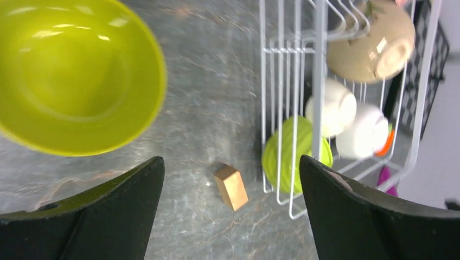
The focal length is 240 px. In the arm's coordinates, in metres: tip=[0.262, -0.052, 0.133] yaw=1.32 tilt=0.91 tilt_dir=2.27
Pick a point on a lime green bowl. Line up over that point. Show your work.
Lime green bowl: at (70, 76)
Where the gripper would land: (161, 131)
Offset right in the image ≈ -0.075 m
Offset up in the image ≈ 0.055 m
Image right, in the arm's axes = (cos(yaw), sin(yaw)) = (cos(1.32), sin(1.32)) = (0.248, 0.969)
Image up, in the arm's axes = (-sin(yaw), cos(yaw)) = (-0.969, 0.248)
Move = offset right * image right + offset up * image up = -0.075 * (0.248, 0.969) + 0.055 * (-0.969, 0.248) = (-0.072, -0.059) m
New position = tip + move = (0.262, -0.052) + (-0.072, -0.059) = (0.190, -0.111) m
Length of the move = sqrt((-0.072)^2 + (-0.059)^2) = 0.093 m
Already lined up (within 0.02 m)? 0.093 >= 0.02, so no
